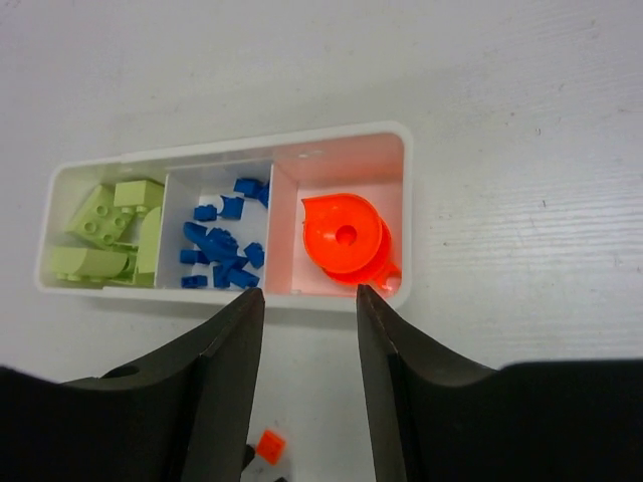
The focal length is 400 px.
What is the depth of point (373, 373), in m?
0.095
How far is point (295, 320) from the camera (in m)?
0.273
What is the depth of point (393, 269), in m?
0.234
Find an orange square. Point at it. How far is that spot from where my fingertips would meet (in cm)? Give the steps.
Where the fingertips would meet: pixel (309, 295), depth: about 14.9 cm
Orange square: pixel (271, 447), depth: about 26.3 cm
Forward = object depth - fingertip depth = 26.3 - 14.9 = 11.4 cm
Right of the fingertips: about -2.9 cm
Down from the fingertips: about 11.7 cm
Distance = sqrt(forward^2 + right^2 + down^2) = sqrt(11.4^2 + (-2.9)^2 + 11.7^2) = 16.6 cm
